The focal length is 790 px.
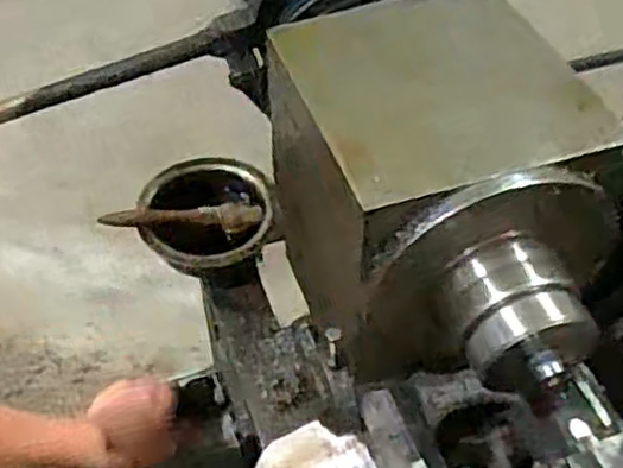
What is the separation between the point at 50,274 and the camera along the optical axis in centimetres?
173.8

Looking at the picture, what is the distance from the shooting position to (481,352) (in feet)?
1.431

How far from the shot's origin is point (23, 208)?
1.758m

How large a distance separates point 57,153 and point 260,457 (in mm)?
1300

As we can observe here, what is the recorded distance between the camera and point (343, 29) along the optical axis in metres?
0.534

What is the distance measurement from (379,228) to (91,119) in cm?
144.1

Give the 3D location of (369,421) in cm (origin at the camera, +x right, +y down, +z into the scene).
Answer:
(3.6, 12.2, 53.2)

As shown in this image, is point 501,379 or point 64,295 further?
point 64,295

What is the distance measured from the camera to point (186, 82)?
5.651 ft

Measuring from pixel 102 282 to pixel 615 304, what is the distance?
4.016 feet

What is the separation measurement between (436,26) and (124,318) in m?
1.214

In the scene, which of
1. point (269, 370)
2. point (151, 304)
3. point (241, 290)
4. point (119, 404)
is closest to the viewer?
point (119, 404)

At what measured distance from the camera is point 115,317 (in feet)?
5.268

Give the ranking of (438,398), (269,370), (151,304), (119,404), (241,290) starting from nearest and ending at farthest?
1. (438,398)
2. (119,404)
3. (269,370)
4. (241,290)
5. (151,304)

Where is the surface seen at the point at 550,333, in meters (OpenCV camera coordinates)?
(0.119, 0.050, 0.425)

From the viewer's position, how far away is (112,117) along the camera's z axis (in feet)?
5.721

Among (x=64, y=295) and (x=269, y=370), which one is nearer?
(x=269, y=370)

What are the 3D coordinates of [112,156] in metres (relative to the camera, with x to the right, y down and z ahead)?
(-0.459, -0.179, 1.783)

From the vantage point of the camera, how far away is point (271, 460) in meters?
0.644

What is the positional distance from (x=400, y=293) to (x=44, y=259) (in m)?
1.397

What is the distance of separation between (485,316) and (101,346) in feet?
4.079

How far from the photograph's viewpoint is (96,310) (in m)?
1.647
